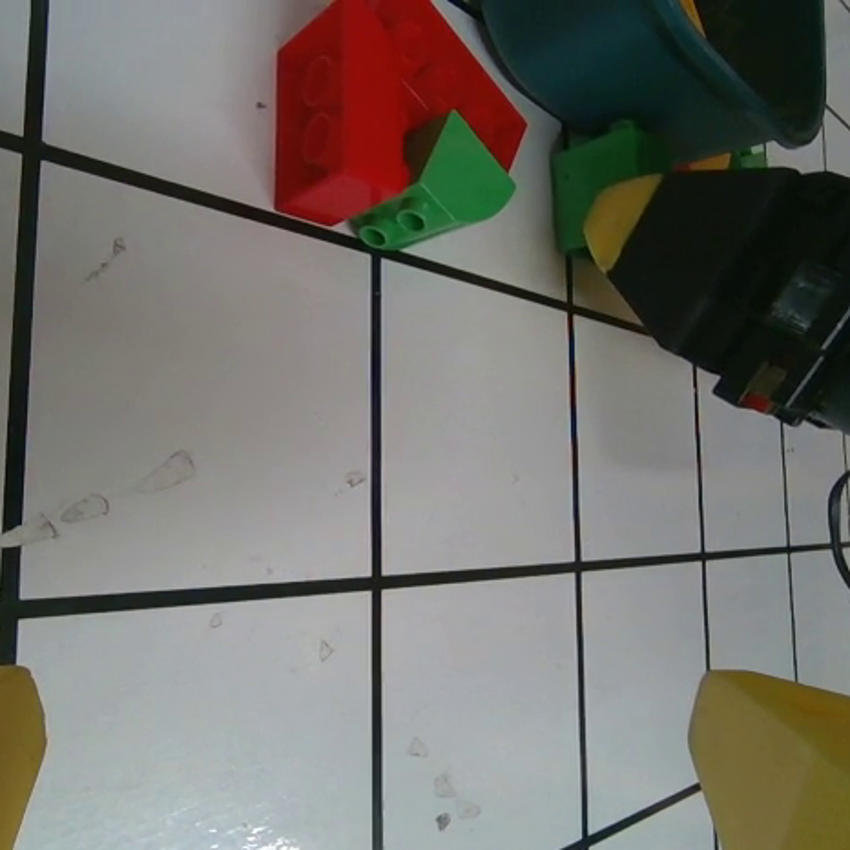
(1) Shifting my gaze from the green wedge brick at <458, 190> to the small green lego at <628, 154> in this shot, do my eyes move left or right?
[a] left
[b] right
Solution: b
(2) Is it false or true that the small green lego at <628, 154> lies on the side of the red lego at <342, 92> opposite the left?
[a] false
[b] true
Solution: b
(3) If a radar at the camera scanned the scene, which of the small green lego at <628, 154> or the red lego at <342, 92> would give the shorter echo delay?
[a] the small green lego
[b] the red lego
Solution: b
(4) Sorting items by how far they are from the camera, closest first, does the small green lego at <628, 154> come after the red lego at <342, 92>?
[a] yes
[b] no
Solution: a
